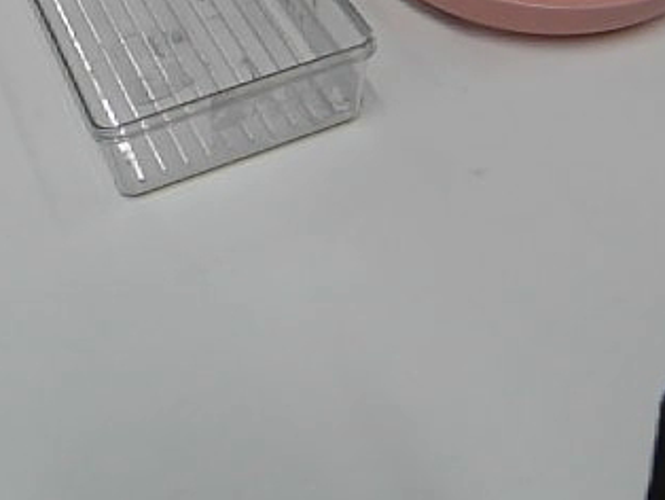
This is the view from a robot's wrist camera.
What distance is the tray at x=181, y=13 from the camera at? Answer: approximately 0.546 m
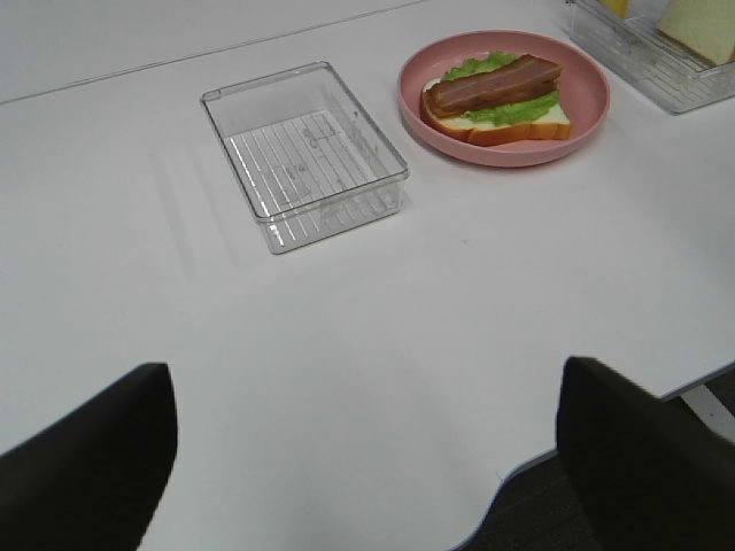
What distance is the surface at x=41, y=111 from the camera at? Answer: approximately 0.614 m
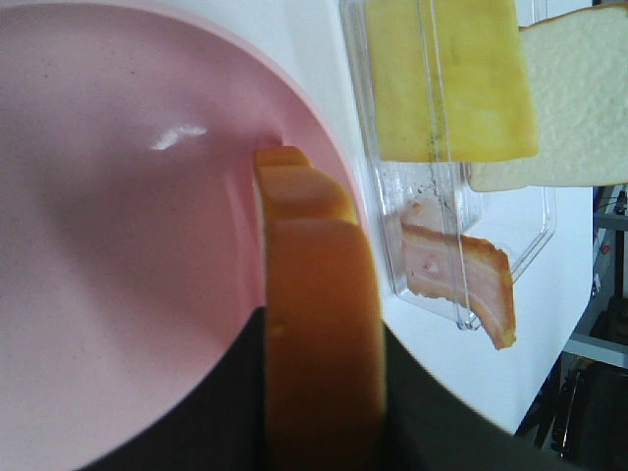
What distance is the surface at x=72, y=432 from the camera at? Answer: approximately 0.159 m
